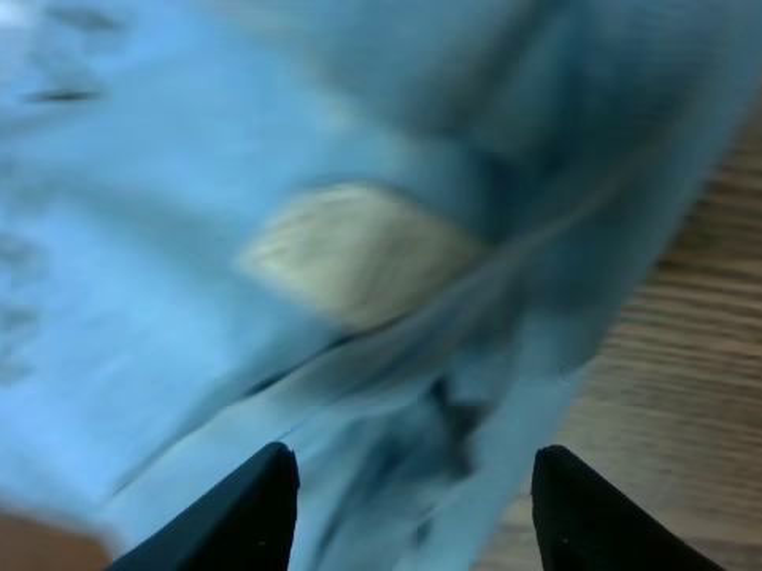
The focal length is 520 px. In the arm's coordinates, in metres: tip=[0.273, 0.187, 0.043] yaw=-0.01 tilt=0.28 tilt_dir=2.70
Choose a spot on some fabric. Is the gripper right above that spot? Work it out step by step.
Fabric: at (148, 119)
Where the gripper would land: (445, 393)
Error right in the picture: about -0.067 m
Error up in the picture: about 0.061 m
Picture right, in the arm's axes = (cos(yaw), sin(yaw)) = (cos(-0.01), sin(-0.01)) = (1.000, -0.010)
Picture up, in the arm's axes = (-sin(yaw), cos(yaw)) = (0.010, 1.000)
Move = error right * picture right + error up * picture up = -0.067 * (1.000, -0.010) + 0.061 * (0.010, 1.000) = (-0.066, 0.062) m
New position = tip + move = (0.273, 0.187) + (-0.066, 0.062) = (0.207, 0.249) m
Distance to move = sqrt((-0.066)^2 + 0.062^2) = 0.091 m
Lined up (within 0.02 m)? 0.091 >= 0.02, so no
